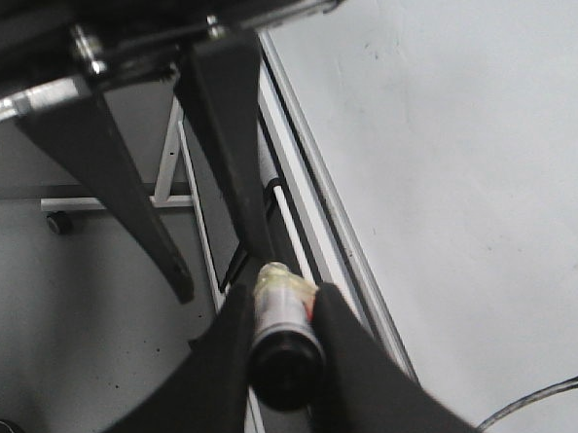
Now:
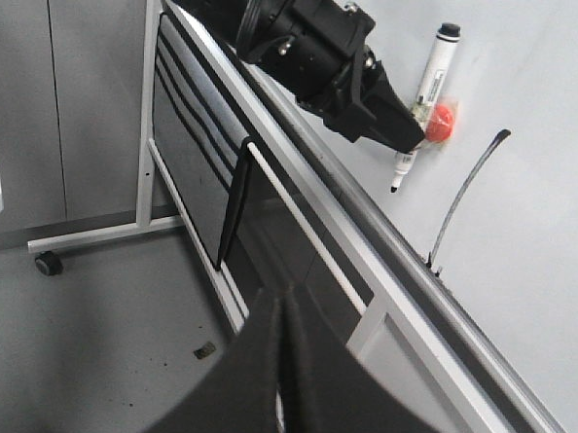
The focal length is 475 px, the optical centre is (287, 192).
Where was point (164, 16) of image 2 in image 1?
hidden
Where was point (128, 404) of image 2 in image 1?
[114, 385]
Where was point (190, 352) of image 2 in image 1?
[185, 341]
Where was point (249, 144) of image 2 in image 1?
[276, 187]
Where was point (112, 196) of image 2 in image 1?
hidden
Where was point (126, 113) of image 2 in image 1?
[159, 91]
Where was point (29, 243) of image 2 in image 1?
[42, 201]
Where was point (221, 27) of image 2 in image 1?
moved
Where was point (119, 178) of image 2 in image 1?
[142, 152]
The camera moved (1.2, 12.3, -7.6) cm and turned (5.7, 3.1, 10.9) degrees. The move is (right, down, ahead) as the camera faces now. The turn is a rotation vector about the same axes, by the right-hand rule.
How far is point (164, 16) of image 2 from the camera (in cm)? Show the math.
Match in image 1: hidden, so can't triangulate
Depth by eye: about 87.5 cm
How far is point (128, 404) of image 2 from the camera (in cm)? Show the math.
Match in image 1: (114, 385)
Lens distortion: small
Corrected for the turn = (114, 385) rotated by (-5.7, -3.1, -10.9) degrees = (122, 482)
Disparity in y = 482 - 404 = 78 px
Pixels from centre = 482 - 192 = 290 px
Depth = (focal length * move down - pixels from centre * move ahead) / disparity = (475 * 12.3 - 290 * (-7.6)) / 78 = (5842.5 - (-2204)) / 78 = 8046.5 / 78 = 103.2 cm
